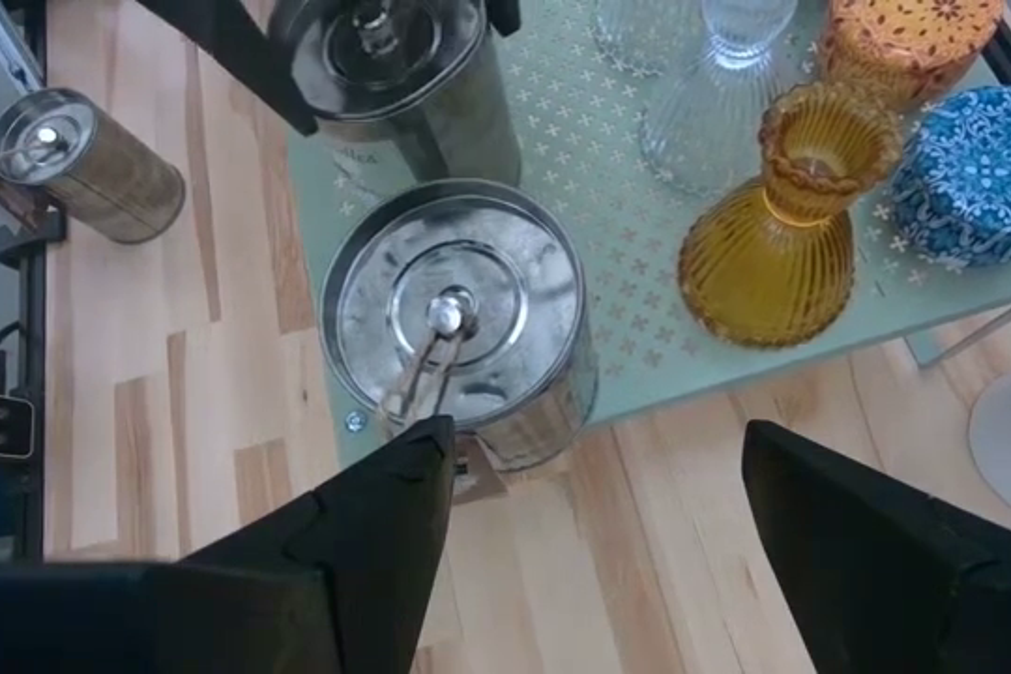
To pick up the silver tin at 87,161, how wide is it across? Round it. Reply in plain English.
=> About 7 centimetres, judging by the image.
What is the depth value of the silver tin at 87,161? Round it. Reply in plain English.
=> It's about 40 centimetres away.
